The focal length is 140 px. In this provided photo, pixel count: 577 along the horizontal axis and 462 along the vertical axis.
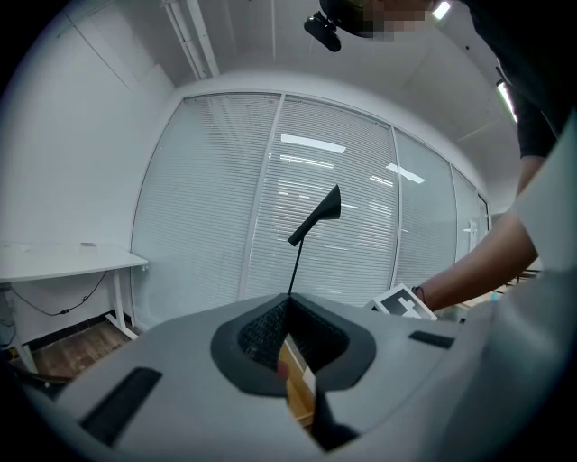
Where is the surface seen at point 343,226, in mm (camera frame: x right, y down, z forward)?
(370, -14, 863)

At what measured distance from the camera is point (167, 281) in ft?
2.527

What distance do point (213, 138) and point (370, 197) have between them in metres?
1.256

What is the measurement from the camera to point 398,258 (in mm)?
855

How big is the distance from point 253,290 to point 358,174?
107.6 cm

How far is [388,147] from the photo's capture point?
0.934 m

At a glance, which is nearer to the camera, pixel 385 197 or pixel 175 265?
pixel 175 265

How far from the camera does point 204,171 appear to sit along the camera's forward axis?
83.1 cm

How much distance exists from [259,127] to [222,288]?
1.169 m

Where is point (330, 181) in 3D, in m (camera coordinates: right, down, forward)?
(0.289, -0.322, 0.878)

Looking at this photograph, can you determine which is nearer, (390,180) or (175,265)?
(175,265)

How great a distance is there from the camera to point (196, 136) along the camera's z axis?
840 mm

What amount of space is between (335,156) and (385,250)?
777 millimetres

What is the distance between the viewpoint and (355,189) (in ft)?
2.906

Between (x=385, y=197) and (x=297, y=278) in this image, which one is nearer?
(x=297, y=278)

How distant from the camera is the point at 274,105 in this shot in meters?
0.895

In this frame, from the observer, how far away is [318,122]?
0.909 m

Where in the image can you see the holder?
(297,374)
